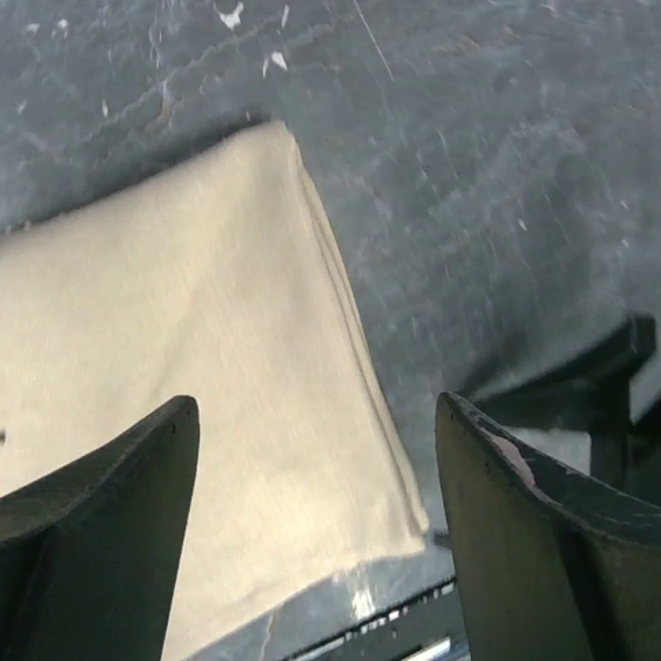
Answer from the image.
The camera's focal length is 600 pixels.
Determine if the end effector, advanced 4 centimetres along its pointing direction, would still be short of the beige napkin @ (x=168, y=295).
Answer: yes
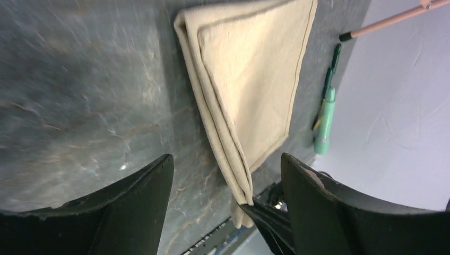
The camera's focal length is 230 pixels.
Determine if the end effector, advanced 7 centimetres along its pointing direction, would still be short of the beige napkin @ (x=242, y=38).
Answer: yes
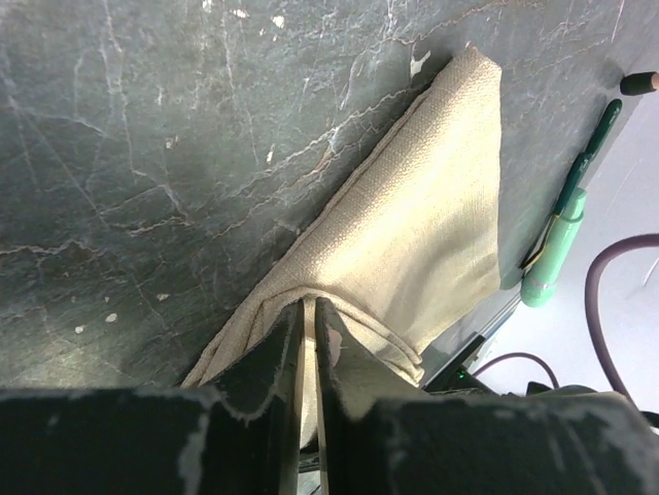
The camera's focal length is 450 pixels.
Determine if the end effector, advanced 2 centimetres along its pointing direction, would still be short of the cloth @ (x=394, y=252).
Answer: yes
